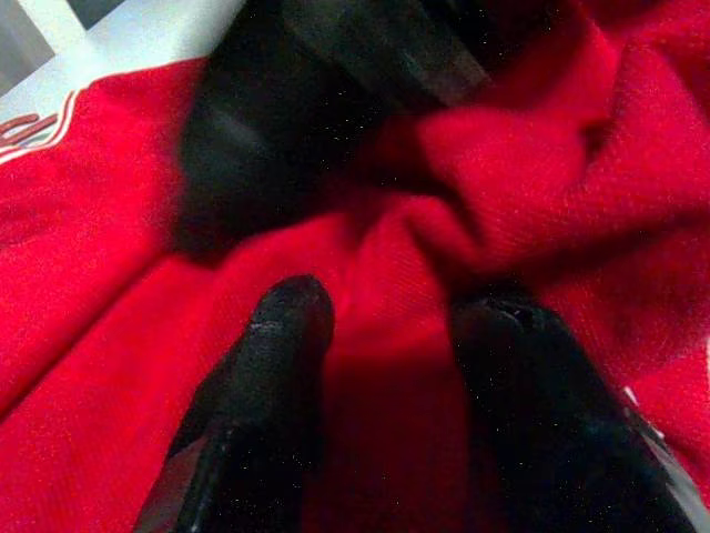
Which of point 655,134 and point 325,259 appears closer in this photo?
point 655,134

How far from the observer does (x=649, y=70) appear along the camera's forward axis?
73 millimetres

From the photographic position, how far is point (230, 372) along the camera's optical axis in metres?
0.065

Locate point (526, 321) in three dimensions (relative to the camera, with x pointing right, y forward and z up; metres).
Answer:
(0.026, 0.068, -0.008)

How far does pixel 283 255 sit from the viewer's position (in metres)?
0.115

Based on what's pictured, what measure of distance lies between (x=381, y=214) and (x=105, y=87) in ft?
0.684

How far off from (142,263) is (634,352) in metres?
0.121

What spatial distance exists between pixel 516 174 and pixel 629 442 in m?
0.045

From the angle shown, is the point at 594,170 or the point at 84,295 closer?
the point at 594,170

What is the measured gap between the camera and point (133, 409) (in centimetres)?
9.8

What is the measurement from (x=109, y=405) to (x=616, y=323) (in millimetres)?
104

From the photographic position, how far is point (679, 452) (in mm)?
73

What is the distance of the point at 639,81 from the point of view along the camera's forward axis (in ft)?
0.239

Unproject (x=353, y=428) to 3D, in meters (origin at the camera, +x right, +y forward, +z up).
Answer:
(-0.001, 0.086, -0.031)

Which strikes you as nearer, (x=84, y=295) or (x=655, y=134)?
(x=655, y=134)

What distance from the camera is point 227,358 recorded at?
69 millimetres

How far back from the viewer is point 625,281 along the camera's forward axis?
0.073 meters

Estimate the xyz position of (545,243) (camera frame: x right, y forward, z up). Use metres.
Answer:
(0.031, 0.074, 0.004)

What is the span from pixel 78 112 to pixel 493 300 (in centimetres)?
24.5

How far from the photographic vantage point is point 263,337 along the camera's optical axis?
7.1 centimetres

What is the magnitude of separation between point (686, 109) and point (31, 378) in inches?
5.59
